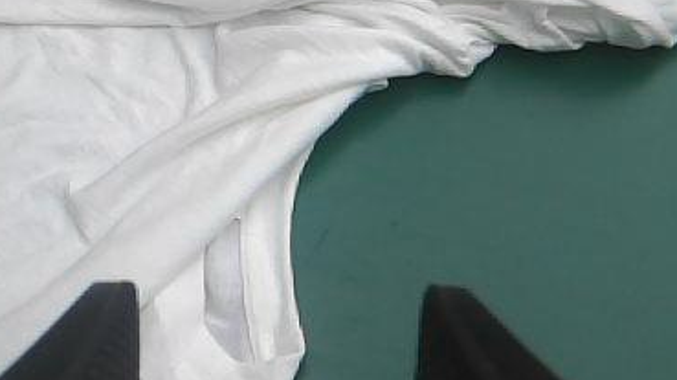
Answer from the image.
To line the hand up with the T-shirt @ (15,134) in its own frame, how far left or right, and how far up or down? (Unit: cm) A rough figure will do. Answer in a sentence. The in-plane displacement from the gripper axis to the T-shirt @ (15,134) amounts to 14 cm to the left and 12 cm down.
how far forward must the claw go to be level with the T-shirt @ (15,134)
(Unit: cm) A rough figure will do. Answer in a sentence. The gripper's remaining advance to be level with the T-shirt @ (15,134) is 36 cm.
